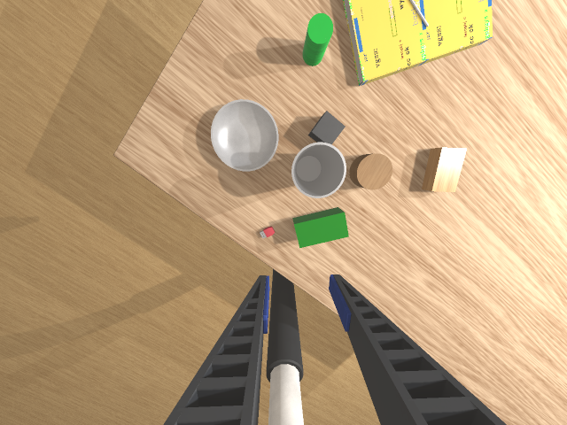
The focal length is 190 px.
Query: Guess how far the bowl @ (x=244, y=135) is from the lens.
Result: 337 mm
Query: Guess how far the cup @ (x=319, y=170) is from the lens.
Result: 354 mm
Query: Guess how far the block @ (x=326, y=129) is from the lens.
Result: 305 mm
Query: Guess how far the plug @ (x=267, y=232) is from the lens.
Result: 377 mm
